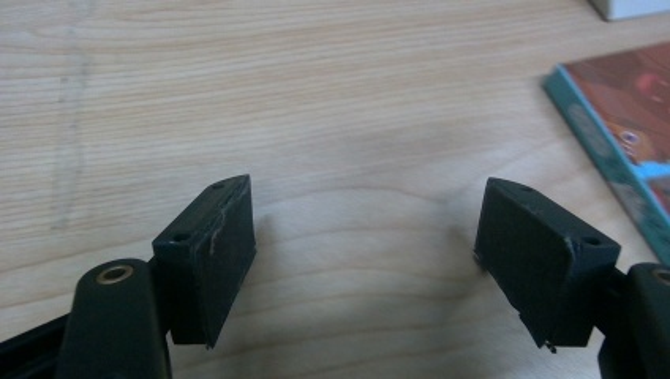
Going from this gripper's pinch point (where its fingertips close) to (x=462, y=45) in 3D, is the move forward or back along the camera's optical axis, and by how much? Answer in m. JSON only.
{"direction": "forward", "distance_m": 0.026}

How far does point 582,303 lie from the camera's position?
0.210 feet

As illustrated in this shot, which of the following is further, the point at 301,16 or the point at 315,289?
the point at 301,16

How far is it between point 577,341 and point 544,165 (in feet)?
0.218

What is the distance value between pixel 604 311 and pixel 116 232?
0.127 meters

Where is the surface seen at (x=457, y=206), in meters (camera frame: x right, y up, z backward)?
(0.039, -0.005, -0.110)

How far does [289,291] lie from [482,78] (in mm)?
106

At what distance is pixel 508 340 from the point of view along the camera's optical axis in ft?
0.307

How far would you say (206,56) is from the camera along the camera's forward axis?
13.8 centimetres

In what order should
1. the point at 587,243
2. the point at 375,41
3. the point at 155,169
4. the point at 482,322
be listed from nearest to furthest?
the point at 587,243 < the point at 482,322 < the point at 155,169 < the point at 375,41

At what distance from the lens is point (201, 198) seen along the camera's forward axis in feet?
0.260

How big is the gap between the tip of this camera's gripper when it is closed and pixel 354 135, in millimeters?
28

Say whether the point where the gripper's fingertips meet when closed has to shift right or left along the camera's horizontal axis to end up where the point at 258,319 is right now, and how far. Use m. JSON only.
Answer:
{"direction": "left", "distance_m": 0.031}

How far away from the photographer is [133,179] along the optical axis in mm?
115

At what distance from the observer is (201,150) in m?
0.119

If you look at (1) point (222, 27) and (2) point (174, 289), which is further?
(1) point (222, 27)

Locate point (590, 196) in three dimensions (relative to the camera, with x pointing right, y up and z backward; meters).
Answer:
(0.083, -0.002, -0.111)

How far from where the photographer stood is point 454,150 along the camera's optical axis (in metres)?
0.119

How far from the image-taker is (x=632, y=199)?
0.350 ft

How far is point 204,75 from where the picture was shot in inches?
5.27

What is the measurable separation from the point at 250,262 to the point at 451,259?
5.9 centimetres

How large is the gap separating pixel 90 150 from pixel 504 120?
14.8 cm

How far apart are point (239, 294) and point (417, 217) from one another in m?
0.059

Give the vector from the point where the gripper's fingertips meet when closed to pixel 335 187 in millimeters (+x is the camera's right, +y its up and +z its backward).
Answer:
(-9, 8, 0)

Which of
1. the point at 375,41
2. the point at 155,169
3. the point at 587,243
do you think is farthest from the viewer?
the point at 375,41

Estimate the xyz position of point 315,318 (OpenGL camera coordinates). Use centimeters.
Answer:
(-0.6, -3.6, -9.7)
